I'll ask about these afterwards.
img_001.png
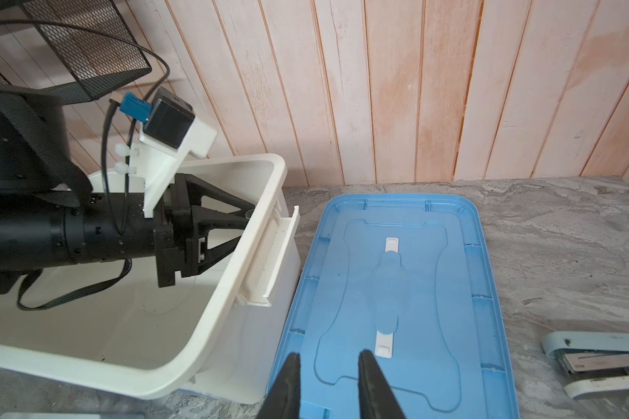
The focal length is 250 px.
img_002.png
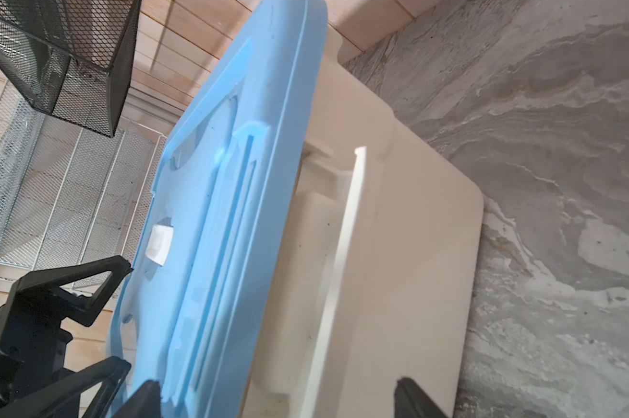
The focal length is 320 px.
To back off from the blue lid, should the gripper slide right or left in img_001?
Left.
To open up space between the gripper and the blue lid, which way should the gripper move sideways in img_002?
Right.
